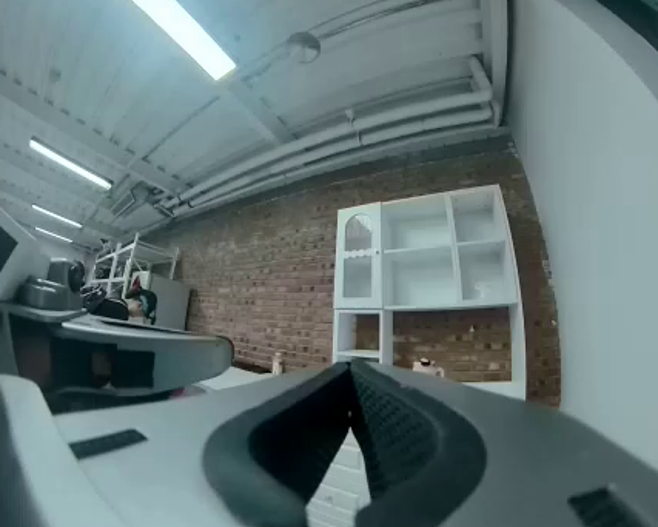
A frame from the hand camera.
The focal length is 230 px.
point-to-point distance the cup @ (421,364)–the surface at (184,315) - 2.61 metres
point-to-point distance the surface at (194,230)–the surface at (265,145) - 1.60 metres
point-to-point distance the surface at (214,79)–the surface at (342,42) - 0.90 metres
point-to-point distance the surface at (472,264)–the surface at (171,310) - 2.86 metres
closer to viewer the surface at (171,310) vs the cup @ (421,364) - The cup @ (421,364)
estimated depth of the surface at (265,145) - 2.26 metres
